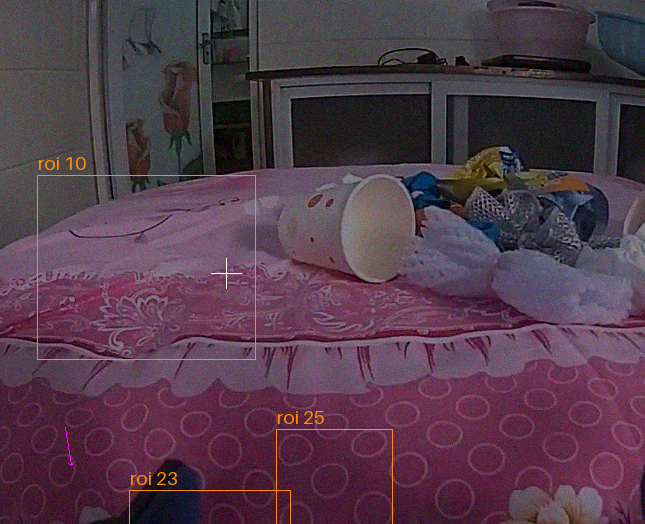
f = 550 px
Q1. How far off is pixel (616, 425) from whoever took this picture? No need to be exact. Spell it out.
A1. nineteen centimetres

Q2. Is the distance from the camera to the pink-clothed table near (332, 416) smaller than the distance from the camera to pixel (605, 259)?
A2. yes

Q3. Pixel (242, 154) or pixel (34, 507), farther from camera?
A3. pixel (242, 154)

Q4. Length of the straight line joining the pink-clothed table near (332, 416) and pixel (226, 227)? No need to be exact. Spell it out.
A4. thirty-four centimetres

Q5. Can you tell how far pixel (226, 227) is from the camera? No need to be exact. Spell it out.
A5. fifty-three centimetres

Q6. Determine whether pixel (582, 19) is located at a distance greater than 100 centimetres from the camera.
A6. yes

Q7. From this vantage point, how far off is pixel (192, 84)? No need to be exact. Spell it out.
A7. two hundred forty-seven centimetres

